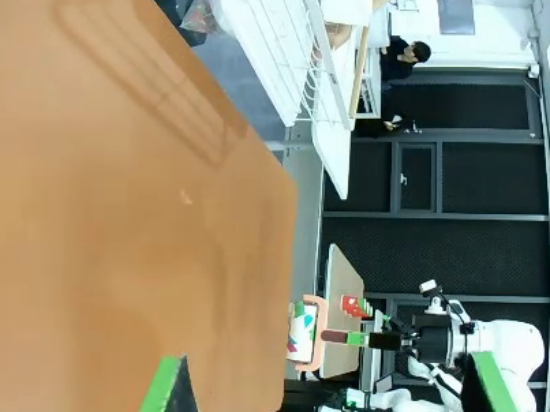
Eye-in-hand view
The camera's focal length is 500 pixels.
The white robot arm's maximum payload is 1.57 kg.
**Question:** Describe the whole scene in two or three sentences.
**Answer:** The view is turned sideways, with a large, smooth orange-brown surface filling the left side. On the right are a white robot arm with a black gripper, a small table with a few colourful items, and a white wire rack. A person in dark clothing is in the background near dark panelled windows or walls.

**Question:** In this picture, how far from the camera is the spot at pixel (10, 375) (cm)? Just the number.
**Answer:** 37.7

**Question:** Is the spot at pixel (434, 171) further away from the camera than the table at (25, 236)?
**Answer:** yes

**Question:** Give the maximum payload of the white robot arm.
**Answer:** 1.57 kg

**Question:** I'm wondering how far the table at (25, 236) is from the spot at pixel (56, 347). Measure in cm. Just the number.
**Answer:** 11.5

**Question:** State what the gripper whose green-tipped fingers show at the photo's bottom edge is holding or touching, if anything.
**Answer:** Nothing visible between its fingers

